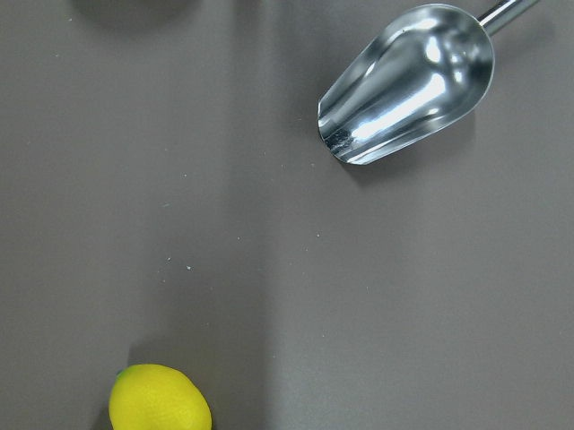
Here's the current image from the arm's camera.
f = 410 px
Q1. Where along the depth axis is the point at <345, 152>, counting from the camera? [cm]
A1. 35.9

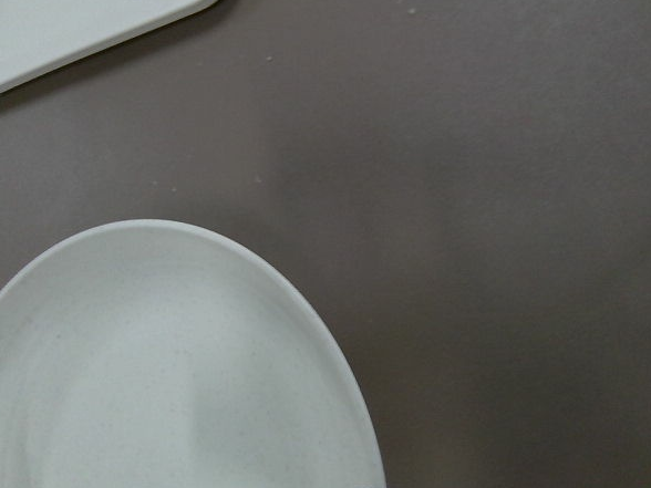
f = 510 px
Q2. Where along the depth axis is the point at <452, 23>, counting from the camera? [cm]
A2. 23.8

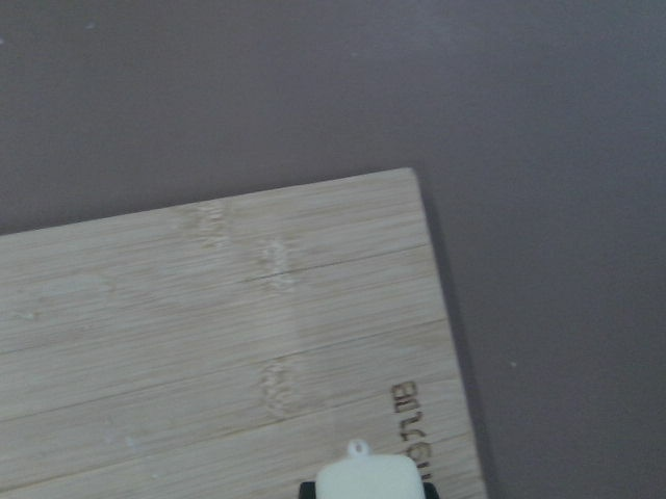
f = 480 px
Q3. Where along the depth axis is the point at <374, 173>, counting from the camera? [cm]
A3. 20.0

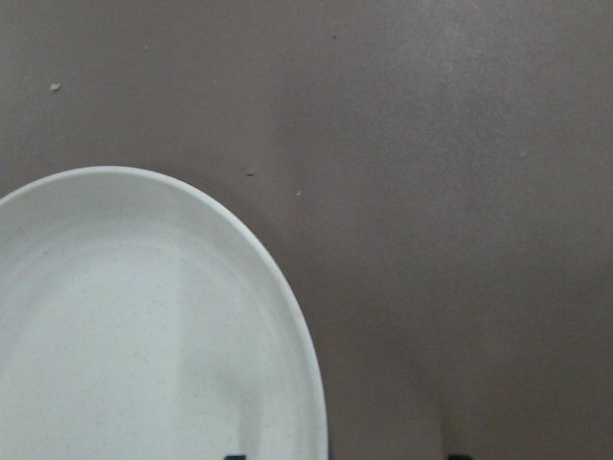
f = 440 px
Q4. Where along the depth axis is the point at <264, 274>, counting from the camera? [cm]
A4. 17.1

